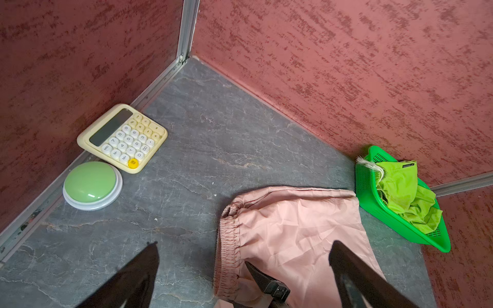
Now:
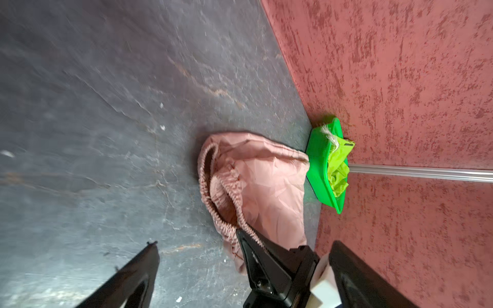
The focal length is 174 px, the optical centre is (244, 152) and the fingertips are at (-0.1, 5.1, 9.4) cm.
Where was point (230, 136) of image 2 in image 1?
[253, 193]
